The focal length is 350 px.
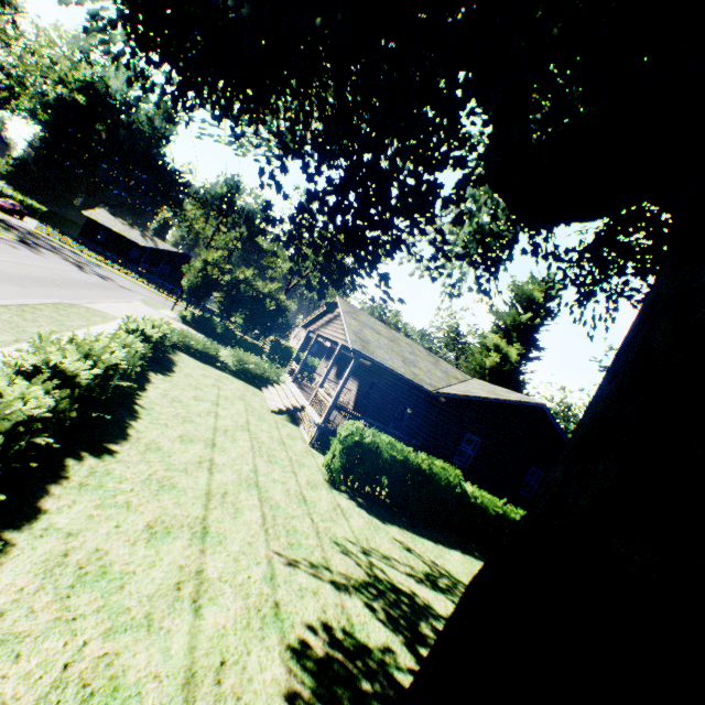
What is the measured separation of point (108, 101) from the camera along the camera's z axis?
7125cm

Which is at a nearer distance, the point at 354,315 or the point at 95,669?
the point at 95,669

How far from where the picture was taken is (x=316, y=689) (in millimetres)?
4633

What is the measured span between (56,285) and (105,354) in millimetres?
15411

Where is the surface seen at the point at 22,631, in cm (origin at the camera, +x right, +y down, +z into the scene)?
(-336, 285, 359)

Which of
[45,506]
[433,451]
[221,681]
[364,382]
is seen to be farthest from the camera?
[364,382]

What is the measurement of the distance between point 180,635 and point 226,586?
1120 mm

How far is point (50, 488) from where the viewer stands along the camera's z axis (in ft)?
18.2

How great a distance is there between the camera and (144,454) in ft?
25.8

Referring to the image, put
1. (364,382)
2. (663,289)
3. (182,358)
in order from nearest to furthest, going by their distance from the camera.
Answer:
(663,289)
(182,358)
(364,382)

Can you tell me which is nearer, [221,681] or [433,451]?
[221,681]

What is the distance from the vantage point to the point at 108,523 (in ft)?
18.0

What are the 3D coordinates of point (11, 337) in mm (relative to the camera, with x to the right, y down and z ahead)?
(-9498, -414, 9820)

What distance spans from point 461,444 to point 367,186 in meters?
15.2

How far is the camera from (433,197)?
15.4ft

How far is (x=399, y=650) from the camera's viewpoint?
6090 millimetres

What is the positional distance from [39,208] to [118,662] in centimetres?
7712

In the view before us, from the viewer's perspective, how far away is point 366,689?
5.02 meters

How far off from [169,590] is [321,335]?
1855cm

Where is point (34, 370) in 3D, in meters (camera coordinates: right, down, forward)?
(-6.11, 0.35, 6.78)

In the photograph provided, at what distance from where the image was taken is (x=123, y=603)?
4410 millimetres

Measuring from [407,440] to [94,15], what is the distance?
55.4ft

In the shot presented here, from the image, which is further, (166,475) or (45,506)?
(166,475)
